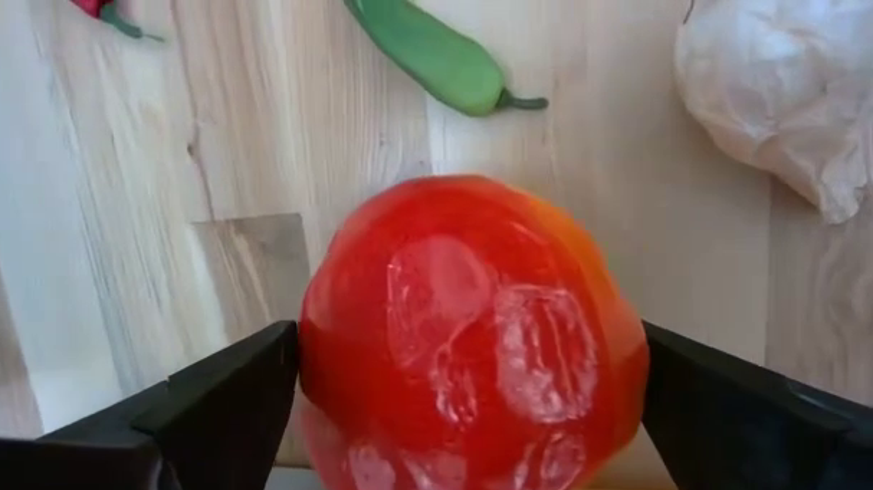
**the green chili at (435,53) less than 10 centimetres from the end effector fingertips**
Yes.

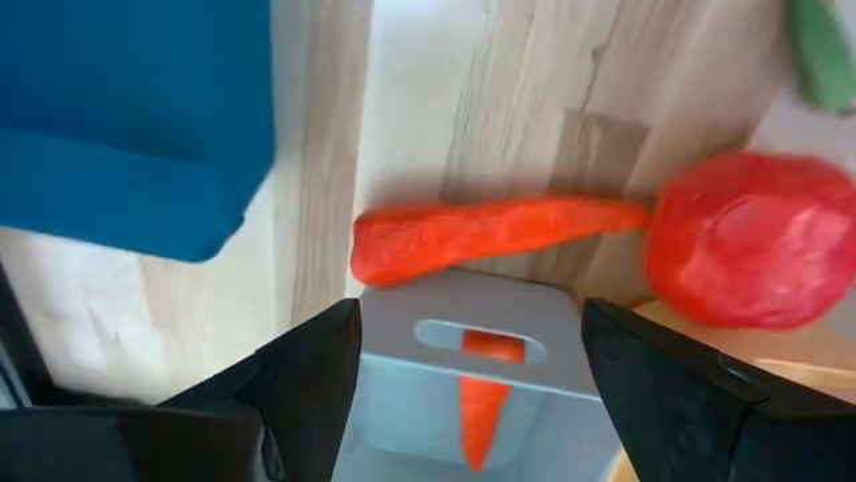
**the grey bin at (476,368) less than 4.6 centimetres from the end effector fingertips**
No.

